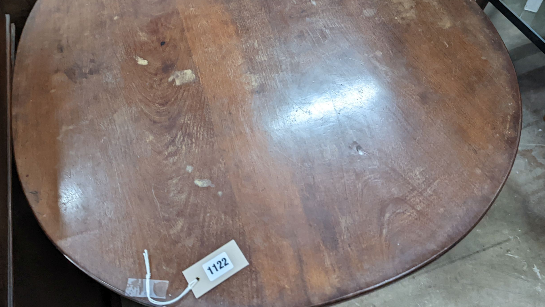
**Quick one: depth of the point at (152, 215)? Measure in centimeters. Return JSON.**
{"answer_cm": 83.5}

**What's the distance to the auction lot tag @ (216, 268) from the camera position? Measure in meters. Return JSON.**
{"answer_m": 0.781}

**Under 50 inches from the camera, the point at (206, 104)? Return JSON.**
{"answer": true}

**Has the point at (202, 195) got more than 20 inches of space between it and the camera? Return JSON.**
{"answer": true}

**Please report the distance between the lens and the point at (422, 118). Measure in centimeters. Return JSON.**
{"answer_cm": 89.6}

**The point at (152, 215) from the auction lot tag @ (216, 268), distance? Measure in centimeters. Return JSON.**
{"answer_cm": 14.4}

